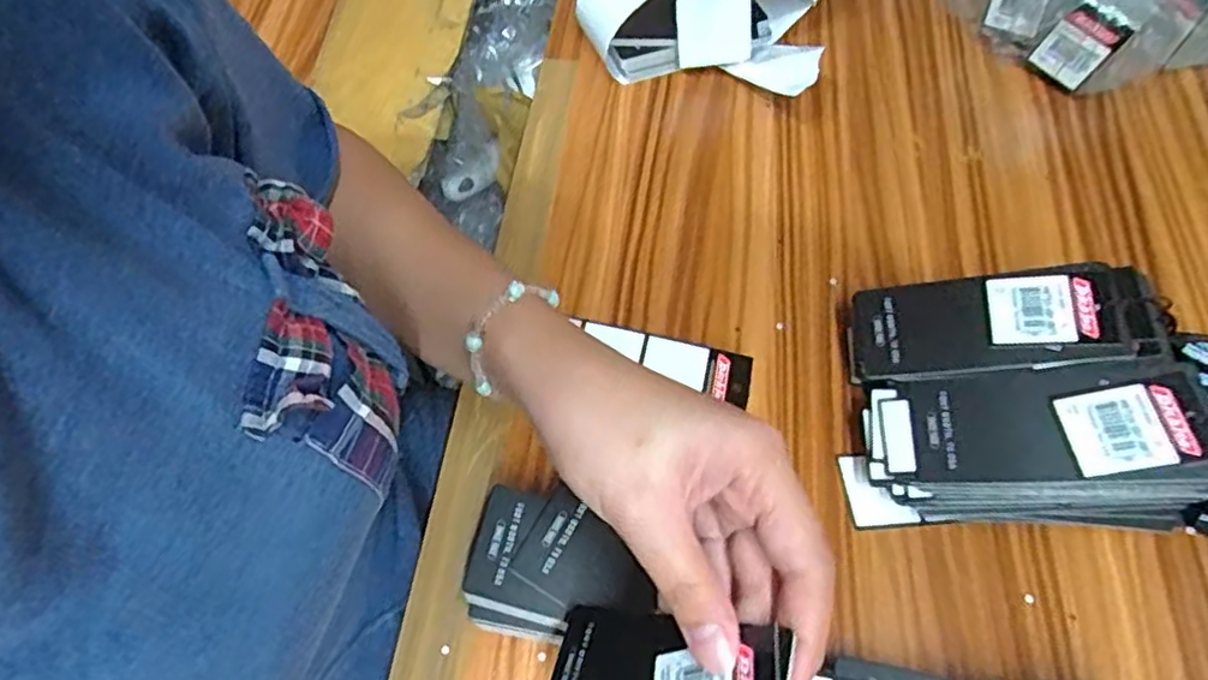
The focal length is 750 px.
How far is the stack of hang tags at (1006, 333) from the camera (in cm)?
36.4
